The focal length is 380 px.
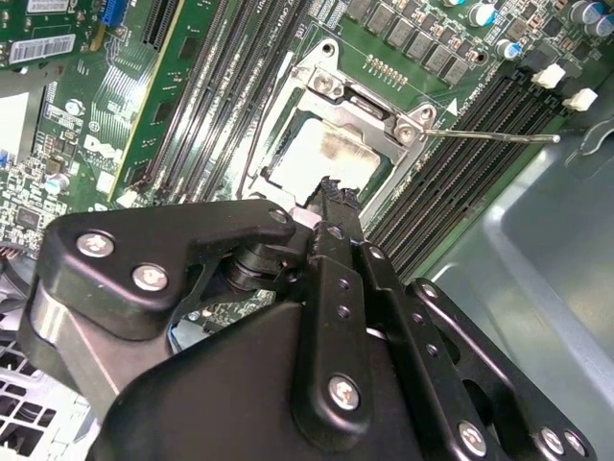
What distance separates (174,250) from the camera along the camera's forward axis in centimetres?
7.8

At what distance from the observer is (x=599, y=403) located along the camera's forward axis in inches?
4.90

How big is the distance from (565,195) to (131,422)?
19.5cm

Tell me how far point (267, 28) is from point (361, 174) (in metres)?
0.080

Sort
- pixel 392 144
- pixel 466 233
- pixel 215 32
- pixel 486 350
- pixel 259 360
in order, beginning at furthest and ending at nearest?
pixel 466 233 → pixel 392 144 → pixel 215 32 → pixel 486 350 → pixel 259 360

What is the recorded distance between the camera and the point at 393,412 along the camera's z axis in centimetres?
7.2

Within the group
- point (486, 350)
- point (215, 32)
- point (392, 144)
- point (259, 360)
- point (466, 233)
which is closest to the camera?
point (259, 360)

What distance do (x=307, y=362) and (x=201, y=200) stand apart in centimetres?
15.9

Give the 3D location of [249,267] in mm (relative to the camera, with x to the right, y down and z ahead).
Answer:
(-15, 11, 107)

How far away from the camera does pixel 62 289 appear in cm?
6.5

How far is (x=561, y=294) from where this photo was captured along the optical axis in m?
0.154

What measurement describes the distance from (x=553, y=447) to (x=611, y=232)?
0.356ft

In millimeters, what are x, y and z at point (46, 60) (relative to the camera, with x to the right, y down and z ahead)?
(-91, -59, 133)

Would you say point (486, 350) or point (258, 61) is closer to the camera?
point (486, 350)

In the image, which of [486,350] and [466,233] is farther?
[466,233]

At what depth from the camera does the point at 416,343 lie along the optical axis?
0.084 meters

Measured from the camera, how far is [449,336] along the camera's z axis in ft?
0.350

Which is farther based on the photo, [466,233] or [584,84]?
[466,233]

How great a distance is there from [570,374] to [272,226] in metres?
0.121

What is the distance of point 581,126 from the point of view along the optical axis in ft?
0.587

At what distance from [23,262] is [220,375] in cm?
25.1

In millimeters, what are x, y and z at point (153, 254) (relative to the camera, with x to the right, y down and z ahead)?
(-29, 5, 74)

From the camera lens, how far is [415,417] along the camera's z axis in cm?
7.2
